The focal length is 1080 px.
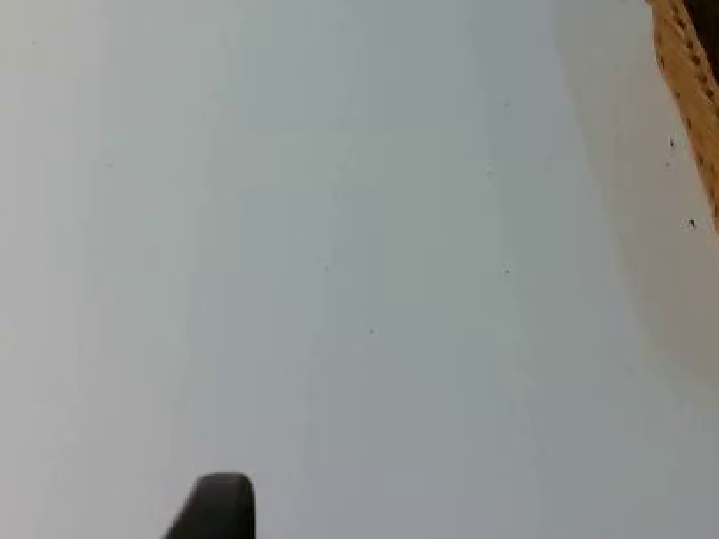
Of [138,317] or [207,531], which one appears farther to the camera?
[138,317]

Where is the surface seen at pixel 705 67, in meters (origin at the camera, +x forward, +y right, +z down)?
(0.527, 0.165, -0.097)

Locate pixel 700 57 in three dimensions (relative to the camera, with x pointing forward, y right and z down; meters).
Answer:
(0.531, 0.164, -0.103)

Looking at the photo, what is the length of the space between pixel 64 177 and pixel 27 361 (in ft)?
0.36

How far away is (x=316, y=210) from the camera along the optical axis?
52.5 cm

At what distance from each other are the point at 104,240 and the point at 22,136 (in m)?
0.09

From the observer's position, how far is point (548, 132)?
0.57 metres

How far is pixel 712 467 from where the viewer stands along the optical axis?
45.0 cm

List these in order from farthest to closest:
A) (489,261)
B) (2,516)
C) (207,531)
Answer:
(489,261), (2,516), (207,531)

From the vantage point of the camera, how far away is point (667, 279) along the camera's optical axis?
0.51 metres

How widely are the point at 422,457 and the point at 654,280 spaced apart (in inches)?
5.79

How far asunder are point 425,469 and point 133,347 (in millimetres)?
136

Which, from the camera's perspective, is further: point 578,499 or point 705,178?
point 705,178

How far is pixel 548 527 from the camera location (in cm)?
42.8

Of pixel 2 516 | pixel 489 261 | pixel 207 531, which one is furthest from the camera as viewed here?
pixel 489 261

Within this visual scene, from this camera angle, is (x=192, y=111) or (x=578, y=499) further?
(x=192, y=111)

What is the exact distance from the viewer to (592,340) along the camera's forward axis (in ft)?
1.59

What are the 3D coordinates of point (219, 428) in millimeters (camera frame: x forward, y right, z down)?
(446, -58, 66)

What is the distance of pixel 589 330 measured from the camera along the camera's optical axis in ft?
1.61

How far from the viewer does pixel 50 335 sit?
469 millimetres

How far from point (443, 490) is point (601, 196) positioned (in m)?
0.18

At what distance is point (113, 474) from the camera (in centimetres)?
42.9

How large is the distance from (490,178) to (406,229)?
0.06 m
